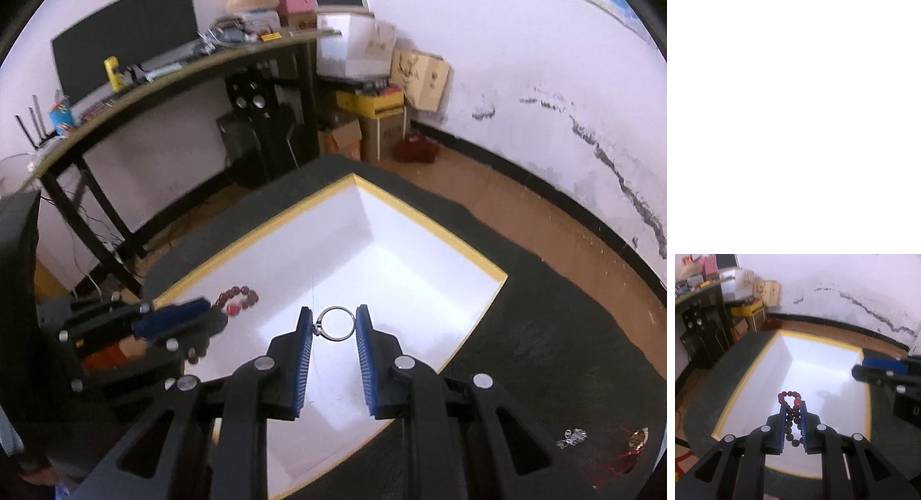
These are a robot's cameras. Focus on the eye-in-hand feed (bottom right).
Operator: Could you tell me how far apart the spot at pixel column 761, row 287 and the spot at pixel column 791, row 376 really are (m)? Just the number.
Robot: 1.384
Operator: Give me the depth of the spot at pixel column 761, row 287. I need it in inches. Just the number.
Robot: 43.1
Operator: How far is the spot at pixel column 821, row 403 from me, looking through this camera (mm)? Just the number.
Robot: 302
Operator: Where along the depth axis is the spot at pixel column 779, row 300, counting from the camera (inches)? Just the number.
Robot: 53.5
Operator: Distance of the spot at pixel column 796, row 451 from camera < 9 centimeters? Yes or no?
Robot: no
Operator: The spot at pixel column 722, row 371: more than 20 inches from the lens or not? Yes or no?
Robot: no
